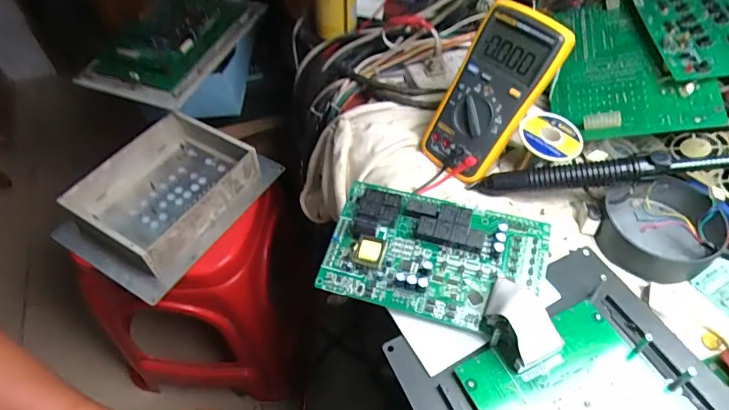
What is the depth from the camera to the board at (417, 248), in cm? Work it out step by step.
Edges: (330, 239), (548, 288)
True size across the line of sight ≈ 21.0 cm
Size in the image = √((548 - 330)² + (288 - 239)²) = 223 px
Focal length ≈ 450 px
Distance from the camera = focal length · true size / size in the image = 450 · 21.0 / 223 = 42.4 cm
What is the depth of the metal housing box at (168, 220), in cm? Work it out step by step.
Edges: (222, 131), (92, 266)
True size across the line of sight ≈ 30.6 cm
Size in the image = √((222 - 92)² + (266 - 131)²) = 187 px
Distance from the camera = focal length · true size / size in the image = 450 · 30.6 / 187 = 73.6 cm
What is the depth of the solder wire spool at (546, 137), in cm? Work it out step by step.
Edges: (519, 137), (582, 137)
True size across the line of sight ≈ 6.5 cm
Size in the image = 582 - 519 = 63 px
Distance from the camera = focal length · true size / size in the image = 450 · 6.5 / 63 = 46.4 cm
